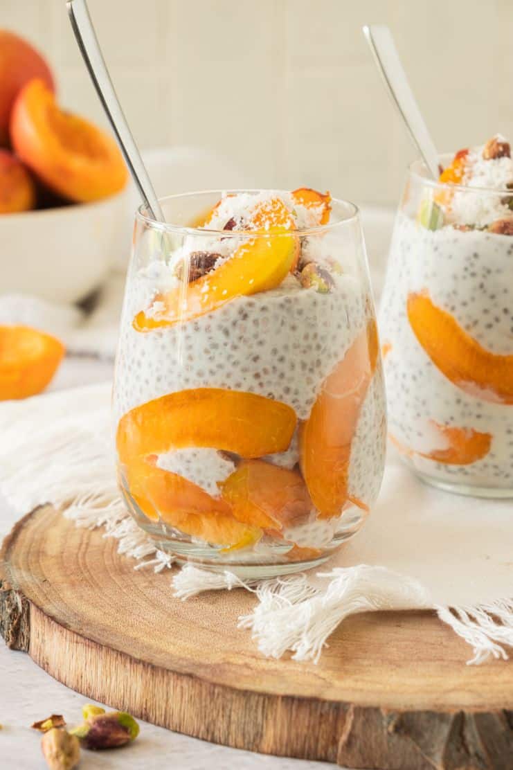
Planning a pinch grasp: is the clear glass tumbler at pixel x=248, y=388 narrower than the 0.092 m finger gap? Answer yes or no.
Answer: Yes.
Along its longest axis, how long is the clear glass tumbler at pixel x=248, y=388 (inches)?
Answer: 4.1 in.
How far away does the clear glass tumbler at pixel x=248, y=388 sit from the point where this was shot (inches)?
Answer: 17.5 in.
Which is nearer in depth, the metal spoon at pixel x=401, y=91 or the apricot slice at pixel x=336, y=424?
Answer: The apricot slice.
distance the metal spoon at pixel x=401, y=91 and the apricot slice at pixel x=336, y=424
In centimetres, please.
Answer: 12.8 cm.
